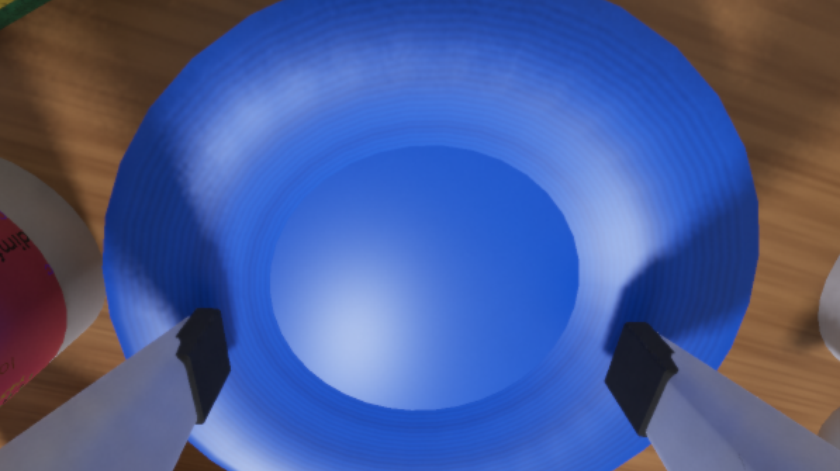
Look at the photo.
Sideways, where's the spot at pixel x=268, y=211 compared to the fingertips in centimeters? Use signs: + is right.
-3.8
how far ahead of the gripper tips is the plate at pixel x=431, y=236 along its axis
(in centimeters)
1.2
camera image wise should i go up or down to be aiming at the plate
up
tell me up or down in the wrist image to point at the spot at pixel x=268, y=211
up
